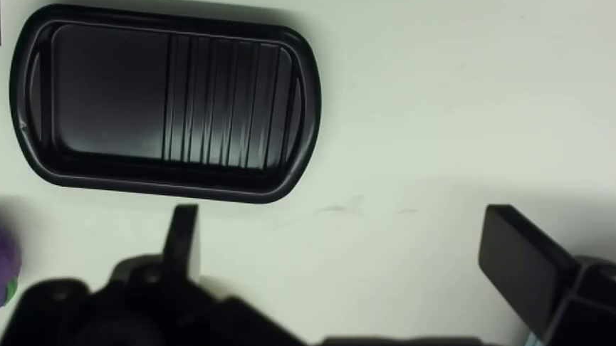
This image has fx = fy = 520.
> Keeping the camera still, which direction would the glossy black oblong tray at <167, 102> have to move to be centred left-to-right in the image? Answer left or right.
right
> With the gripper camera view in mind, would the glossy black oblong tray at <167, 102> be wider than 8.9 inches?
nope
